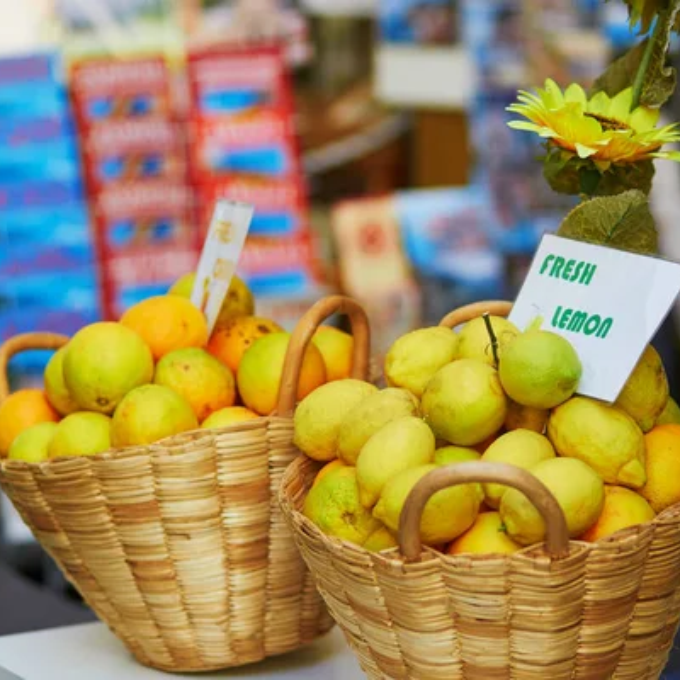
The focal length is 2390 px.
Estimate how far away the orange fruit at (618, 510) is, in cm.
174.1
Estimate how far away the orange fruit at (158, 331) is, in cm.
203.8
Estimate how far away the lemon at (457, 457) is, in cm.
177.5
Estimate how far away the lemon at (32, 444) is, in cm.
198.9
